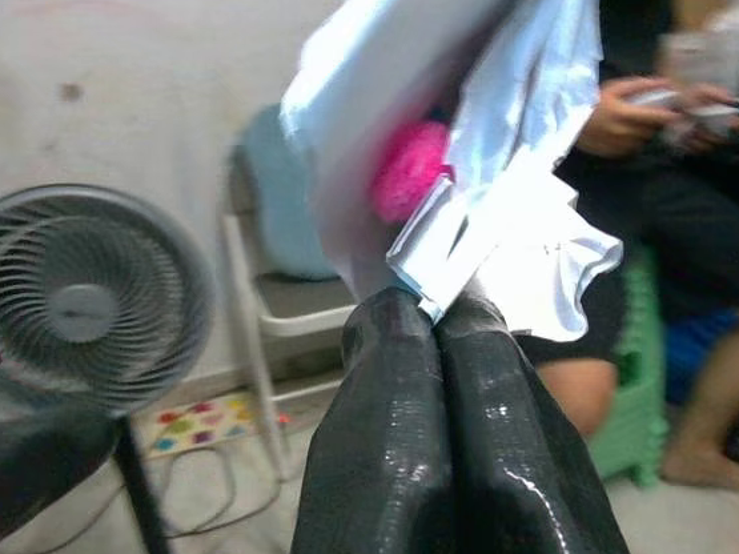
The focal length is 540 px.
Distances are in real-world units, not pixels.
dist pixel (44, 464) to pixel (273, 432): 117.1 centimeters.
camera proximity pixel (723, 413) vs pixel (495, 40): Pixel (495, 40).
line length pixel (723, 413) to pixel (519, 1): 116.2 centimeters.
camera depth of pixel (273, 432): 125.2 centimeters.
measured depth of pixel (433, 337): 8.2 centimeters.
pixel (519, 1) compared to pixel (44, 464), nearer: Pixel (519, 1).
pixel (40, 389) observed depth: 58.6 centimeters.
